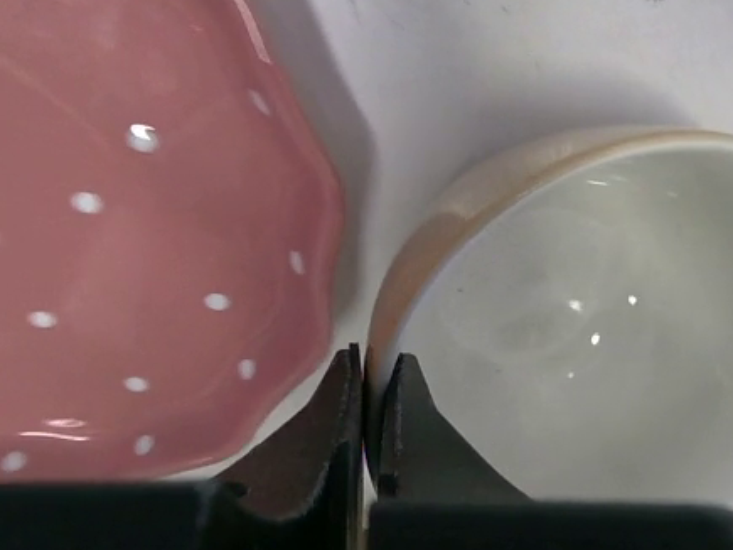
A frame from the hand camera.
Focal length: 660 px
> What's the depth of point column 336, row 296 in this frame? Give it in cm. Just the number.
20.8
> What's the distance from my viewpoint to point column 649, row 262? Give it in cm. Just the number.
17.8
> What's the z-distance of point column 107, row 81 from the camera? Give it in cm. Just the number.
16.2
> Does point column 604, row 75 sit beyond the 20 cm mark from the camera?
No.
